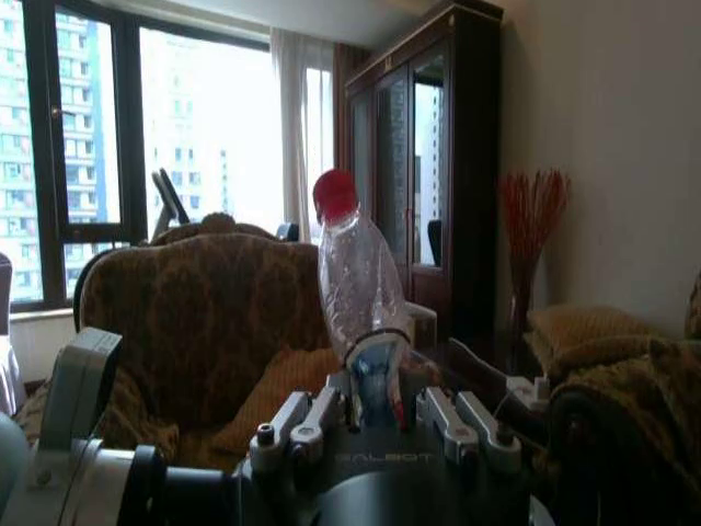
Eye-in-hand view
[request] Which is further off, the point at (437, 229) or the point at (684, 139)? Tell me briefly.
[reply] I'd go with the point at (437, 229).
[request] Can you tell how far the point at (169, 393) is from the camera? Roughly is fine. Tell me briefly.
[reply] Somewhere near 4 ft.
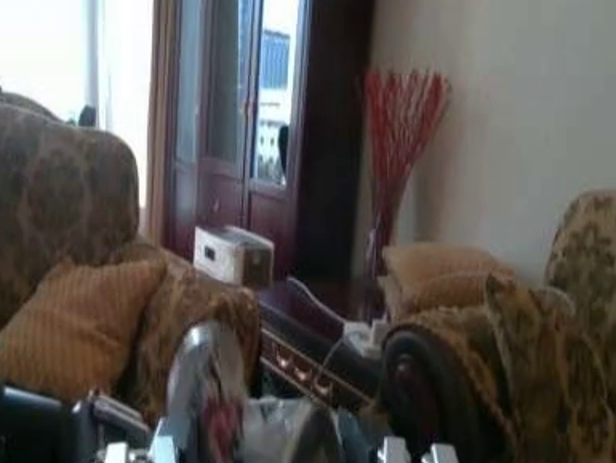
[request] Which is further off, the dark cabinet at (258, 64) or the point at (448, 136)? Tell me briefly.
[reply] I'd go with the dark cabinet at (258, 64).
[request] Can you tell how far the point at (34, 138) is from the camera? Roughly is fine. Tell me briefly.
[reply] Somewhere near 5 ft.
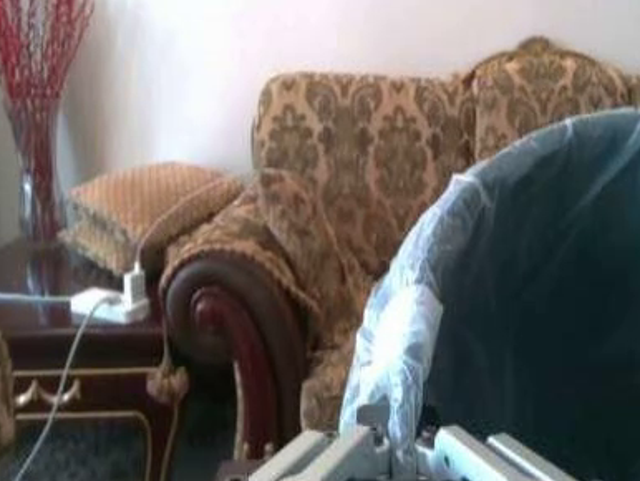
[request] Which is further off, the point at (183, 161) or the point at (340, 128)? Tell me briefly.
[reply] I'd go with the point at (183, 161).
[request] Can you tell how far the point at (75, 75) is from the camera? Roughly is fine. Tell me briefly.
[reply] Somewhere near 7 ft.
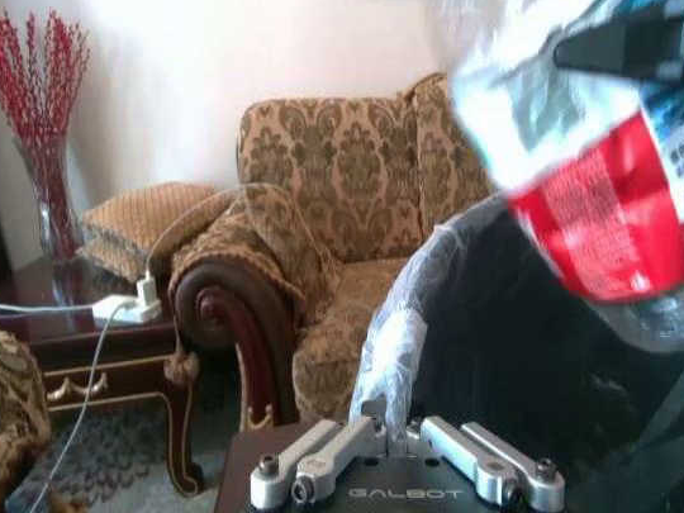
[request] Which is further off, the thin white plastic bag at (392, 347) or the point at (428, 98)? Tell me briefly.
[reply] I'd go with the point at (428, 98).
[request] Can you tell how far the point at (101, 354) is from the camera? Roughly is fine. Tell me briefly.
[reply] Somewhere near 4 ft.
